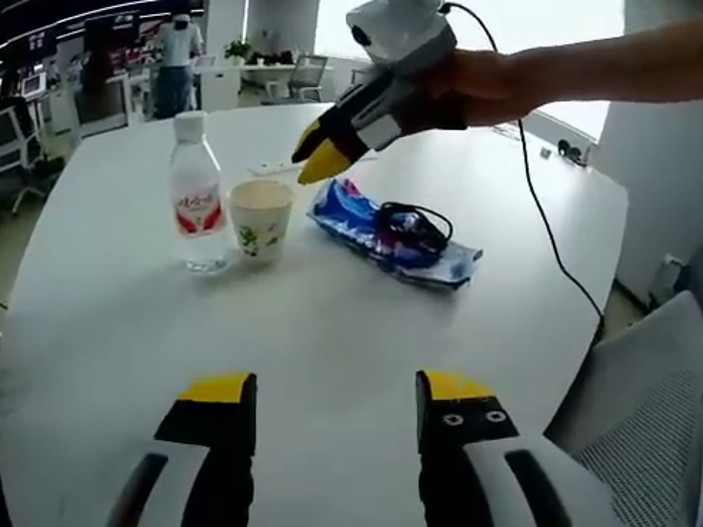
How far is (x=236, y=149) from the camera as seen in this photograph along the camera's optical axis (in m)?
0.611

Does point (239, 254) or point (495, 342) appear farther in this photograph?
point (239, 254)

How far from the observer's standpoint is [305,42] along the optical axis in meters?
3.909

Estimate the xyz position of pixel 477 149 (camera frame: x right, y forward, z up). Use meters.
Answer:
(0.438, 0.917, 0.382)

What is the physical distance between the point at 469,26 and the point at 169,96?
9.343ft

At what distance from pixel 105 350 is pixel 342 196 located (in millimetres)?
339

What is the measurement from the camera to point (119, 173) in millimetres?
472

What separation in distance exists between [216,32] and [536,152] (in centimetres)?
592.9

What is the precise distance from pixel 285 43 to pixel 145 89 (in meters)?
3.207

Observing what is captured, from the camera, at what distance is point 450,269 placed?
1.160ft

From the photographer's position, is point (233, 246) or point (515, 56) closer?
point (515, 56)

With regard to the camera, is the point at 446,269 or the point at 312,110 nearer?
the point at 446,269

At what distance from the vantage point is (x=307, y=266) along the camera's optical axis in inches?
13.65

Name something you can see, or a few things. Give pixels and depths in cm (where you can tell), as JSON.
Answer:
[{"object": "round white table", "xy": [302, 330], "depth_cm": 27.6}, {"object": "blue snack packet", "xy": [353, 219], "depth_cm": 38.7}, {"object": "clear water bottle", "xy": [197, 193]}, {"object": "grey mesh chair", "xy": [650, 403]}, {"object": "paper cup", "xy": [260, 217], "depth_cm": 29.2}]

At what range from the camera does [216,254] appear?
298 millimetres

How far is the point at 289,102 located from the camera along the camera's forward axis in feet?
8.599

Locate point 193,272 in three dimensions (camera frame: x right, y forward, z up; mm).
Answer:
(-175, 304, -12)

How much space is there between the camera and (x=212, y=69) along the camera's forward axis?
231.1cm
